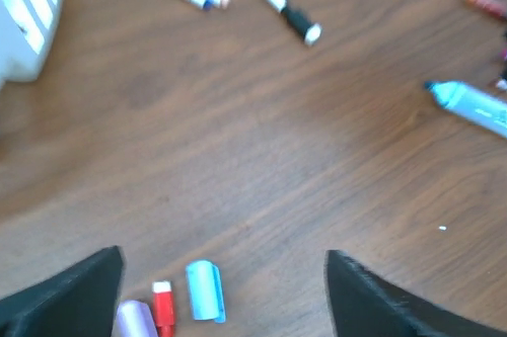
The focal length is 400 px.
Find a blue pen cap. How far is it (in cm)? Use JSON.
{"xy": [203, 273], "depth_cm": 27.2}
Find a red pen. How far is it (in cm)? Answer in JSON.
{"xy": [162, 296], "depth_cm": 27.7}
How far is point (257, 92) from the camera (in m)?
0.330
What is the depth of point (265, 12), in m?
0.347
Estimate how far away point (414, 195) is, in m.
0.325
